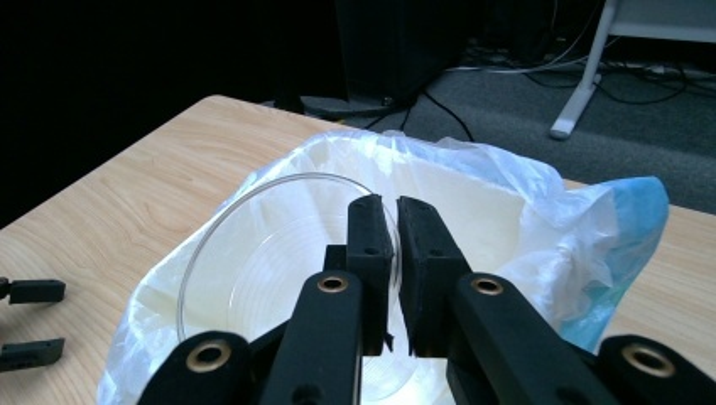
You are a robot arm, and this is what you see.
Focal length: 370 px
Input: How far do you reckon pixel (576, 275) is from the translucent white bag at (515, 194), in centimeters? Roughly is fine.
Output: Best guess: 4 centimeters.
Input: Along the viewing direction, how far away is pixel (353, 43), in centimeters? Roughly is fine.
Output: Close to 152 centimeters.
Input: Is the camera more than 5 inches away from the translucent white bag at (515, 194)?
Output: Yes.
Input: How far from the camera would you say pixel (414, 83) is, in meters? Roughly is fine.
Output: It's 1.65 meters away.
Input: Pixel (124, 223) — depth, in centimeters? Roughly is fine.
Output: Estimated at 44 centimeters.
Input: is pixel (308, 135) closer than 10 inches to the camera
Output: No.
